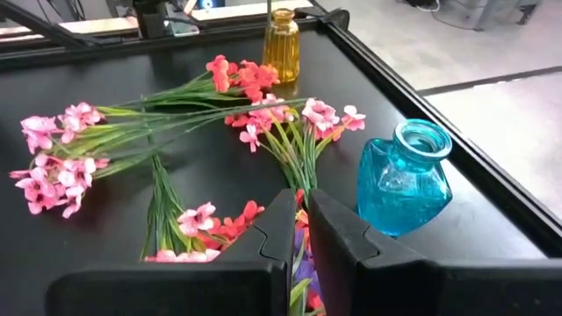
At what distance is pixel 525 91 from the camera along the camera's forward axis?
6.782 feet

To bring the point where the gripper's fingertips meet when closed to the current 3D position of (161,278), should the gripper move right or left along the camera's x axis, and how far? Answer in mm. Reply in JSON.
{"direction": "left", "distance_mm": 25}

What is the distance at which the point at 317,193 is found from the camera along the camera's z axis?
0.329 ft

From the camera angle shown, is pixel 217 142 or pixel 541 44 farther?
pixel 541 44

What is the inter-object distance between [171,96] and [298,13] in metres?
0.410

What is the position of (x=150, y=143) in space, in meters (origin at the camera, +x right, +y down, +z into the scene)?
(-0.174, -0.016, 0.381)

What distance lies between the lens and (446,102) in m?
1.945

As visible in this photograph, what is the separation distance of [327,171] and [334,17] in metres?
0.450

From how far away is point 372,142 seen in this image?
27.7cm

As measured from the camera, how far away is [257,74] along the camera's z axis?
1.442 feet

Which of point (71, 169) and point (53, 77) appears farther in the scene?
point (53, 77)

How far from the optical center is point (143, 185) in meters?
0.341

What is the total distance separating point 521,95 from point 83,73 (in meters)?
2.599

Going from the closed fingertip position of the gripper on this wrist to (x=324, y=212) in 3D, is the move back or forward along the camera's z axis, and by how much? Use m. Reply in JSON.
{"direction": "back", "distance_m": 0.026}

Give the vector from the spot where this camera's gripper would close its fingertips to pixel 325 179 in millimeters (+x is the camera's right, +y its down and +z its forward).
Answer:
(45, 12, 250)

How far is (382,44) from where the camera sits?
2452 mm

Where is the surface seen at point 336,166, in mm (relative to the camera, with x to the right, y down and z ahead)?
(73, 14, 375)

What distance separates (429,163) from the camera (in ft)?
0.752

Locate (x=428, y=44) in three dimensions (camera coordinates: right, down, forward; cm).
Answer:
(129.9, -97.3, 248.4)

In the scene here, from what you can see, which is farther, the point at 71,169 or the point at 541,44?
the point at 541,44

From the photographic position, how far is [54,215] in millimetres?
310

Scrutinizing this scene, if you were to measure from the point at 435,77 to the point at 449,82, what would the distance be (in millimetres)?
101

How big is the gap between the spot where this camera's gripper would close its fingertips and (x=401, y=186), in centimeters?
15.8

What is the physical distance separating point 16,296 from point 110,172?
13.4cm

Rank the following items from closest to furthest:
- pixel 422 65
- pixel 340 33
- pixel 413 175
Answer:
1. pixel 413 175
2. pixel 340 33
3. pixel 422 65

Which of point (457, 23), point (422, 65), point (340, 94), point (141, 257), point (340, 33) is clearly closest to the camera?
point (141, 257)

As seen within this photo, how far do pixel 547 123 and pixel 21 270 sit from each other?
2.540 meters
